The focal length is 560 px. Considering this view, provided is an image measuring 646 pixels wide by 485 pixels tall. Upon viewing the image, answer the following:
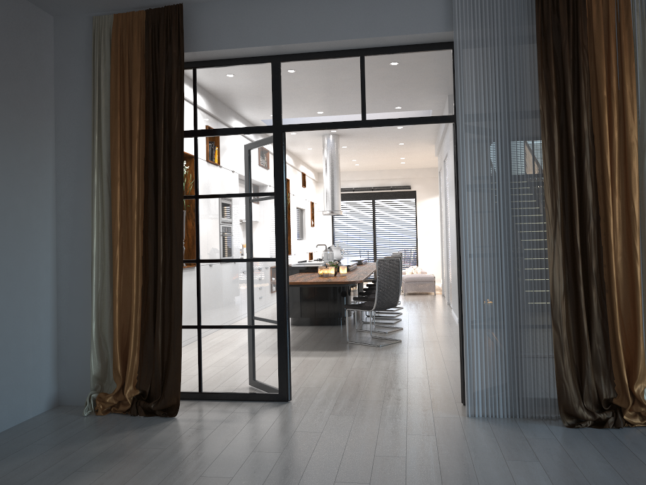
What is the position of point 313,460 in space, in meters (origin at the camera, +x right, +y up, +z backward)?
(-0.05, -1.31, -3.14)

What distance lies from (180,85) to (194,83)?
13.6 inches

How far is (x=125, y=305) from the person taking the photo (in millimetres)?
4214

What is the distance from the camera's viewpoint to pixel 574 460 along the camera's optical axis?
305 cm

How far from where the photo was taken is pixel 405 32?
4.03 metres

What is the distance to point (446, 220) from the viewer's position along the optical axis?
10.4 m

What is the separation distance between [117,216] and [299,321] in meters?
4.49

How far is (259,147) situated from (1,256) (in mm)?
1978

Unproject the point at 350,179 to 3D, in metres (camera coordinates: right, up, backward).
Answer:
(0.83, 1.45, -16.87)

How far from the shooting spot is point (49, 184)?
436cm

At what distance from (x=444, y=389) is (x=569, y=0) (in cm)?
303

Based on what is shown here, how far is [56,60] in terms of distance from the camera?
445 centimetres

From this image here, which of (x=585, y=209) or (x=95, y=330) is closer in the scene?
(x=585, y=209)

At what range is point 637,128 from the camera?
3691 mm

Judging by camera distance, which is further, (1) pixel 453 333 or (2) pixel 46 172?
(1) pixel 453 333

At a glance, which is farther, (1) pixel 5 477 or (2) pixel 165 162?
(2) pixel 165 162

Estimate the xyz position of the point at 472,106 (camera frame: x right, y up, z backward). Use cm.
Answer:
(105, 85, -392)

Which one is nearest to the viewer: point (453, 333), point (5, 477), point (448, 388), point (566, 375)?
point (5, 477)

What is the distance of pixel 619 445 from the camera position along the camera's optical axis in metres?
3.26

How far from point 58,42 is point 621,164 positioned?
4.29 meters

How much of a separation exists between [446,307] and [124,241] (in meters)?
6.99

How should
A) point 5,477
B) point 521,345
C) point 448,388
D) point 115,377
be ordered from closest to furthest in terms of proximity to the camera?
point 5,477, point 521,345, point 115,377, point 448,388

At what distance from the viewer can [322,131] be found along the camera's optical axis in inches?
423
